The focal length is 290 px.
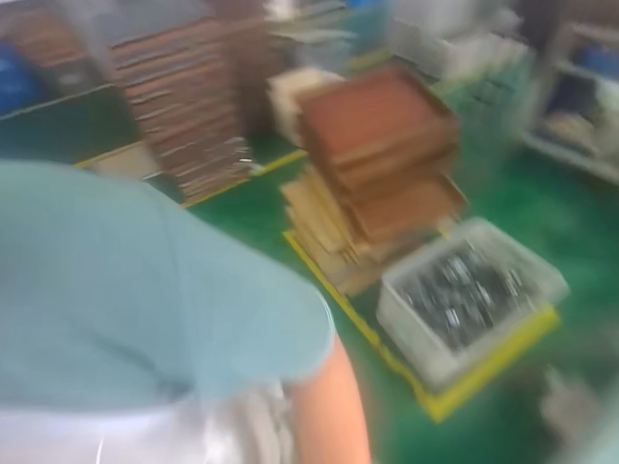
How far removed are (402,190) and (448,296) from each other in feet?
1.468

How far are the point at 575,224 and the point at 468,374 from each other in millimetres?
752

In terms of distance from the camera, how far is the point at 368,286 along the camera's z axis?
1.190 meters

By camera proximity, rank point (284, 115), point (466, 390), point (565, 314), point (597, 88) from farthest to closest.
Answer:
point (597, 88)
point (284, 115)
point (565, 314)
point (466, 390)

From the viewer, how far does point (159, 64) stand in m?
1.258

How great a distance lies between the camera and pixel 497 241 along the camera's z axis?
3.780ft

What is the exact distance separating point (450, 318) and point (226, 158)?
1.452m

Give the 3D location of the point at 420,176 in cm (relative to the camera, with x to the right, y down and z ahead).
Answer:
(38.0, -19.0, 99.9)

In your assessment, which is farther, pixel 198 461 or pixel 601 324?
pixel 601 324

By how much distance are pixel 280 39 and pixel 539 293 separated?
7.783 ft

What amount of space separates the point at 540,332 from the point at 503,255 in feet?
1.137

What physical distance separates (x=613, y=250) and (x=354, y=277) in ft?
3.131

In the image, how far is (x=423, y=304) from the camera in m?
1.121

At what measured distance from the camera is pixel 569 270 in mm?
1166

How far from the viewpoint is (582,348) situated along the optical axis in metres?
1.083

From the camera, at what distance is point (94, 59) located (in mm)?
2103

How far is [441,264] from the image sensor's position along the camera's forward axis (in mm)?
1126

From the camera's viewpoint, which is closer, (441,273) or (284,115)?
(441,273)

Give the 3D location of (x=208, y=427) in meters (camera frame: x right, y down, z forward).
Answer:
(-0.084, 0.163, 0.242)

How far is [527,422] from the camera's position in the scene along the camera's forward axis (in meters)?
1.049

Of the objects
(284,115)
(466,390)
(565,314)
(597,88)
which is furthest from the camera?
(597,88)

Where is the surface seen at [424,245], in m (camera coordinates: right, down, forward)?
(0.441, 0.054, 1.115)

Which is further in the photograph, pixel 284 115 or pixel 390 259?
pixel 284 115
